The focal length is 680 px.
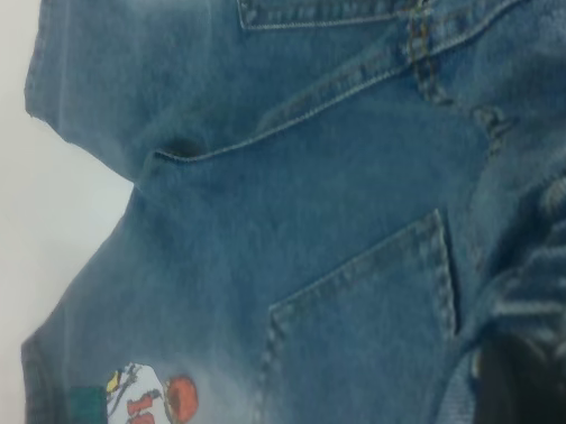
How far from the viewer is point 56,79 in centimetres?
46.6

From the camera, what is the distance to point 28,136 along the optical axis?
54.0cm

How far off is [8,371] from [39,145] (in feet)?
0.63

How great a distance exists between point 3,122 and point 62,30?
16.0 cm

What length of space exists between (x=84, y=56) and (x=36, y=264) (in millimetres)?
181

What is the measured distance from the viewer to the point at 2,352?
574 millimetres

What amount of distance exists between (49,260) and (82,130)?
0.12 metres

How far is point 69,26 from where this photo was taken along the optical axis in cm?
44.7

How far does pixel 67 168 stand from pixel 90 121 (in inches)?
2.90

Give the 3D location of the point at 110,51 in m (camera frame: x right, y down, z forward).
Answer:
(-0.102, -0.095, 0.402)

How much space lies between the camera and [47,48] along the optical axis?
1.606 ft

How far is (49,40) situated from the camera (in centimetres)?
48.5

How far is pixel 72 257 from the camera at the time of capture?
474mm

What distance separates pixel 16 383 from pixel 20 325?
0.05m

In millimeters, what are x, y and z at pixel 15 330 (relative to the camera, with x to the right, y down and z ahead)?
(-215, 95, 555)

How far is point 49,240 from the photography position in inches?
19.94

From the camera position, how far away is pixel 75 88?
1.425ft

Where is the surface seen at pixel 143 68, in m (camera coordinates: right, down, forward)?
(-0.077, -0.079, 0.377)
